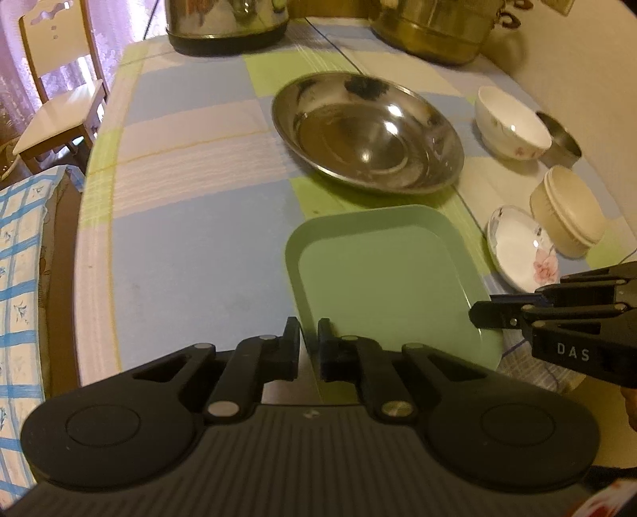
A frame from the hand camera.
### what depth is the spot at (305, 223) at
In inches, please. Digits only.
7.6

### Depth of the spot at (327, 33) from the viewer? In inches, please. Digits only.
18.7

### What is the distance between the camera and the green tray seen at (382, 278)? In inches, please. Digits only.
7.6

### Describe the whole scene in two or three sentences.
A table covered with a pastel checked cloth holds a pale green tray, a wide metal bowl, several small dishes along the right side and large metal pots at the far end. A black gripper fills the bottom of the view, and another black gripper part with white lettering comes in from the right. At the left there is a blue and white checked cloth, with a light wooden chair in front of a bright, sheer curtain further back.

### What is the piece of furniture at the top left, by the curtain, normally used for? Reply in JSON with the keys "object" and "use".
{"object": "chair", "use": "sitting on"}

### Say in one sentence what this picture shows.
A black robot gripper reaches over a table with a checked cloth, where a green tray, a shiny metal bowl, some smaller bowls and large pots are set out.

